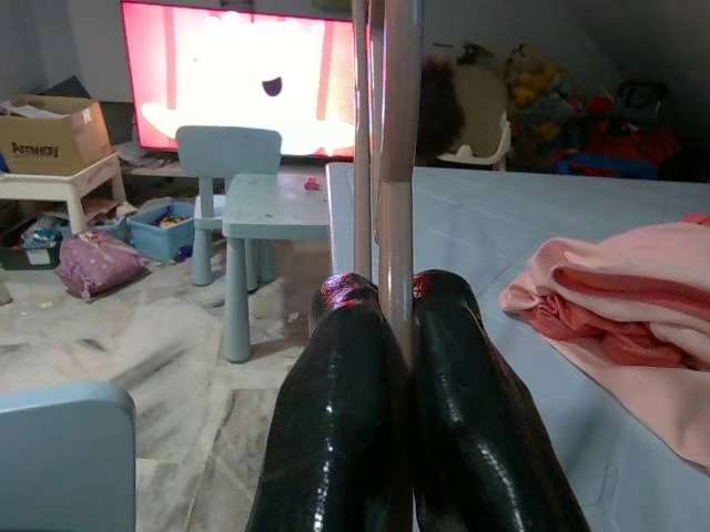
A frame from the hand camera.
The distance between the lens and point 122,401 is 361 millimeters.
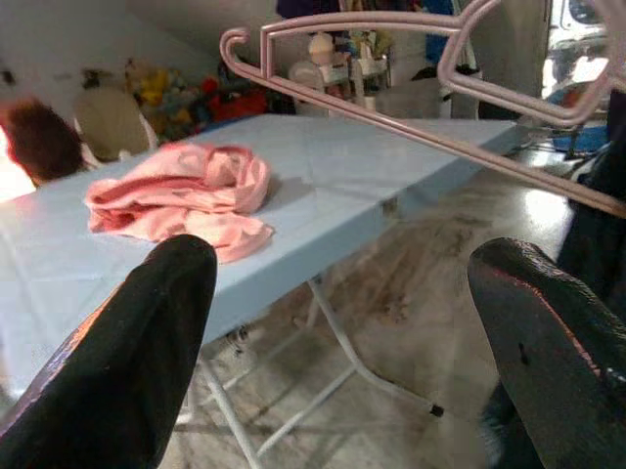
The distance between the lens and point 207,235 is 399 millimeters.
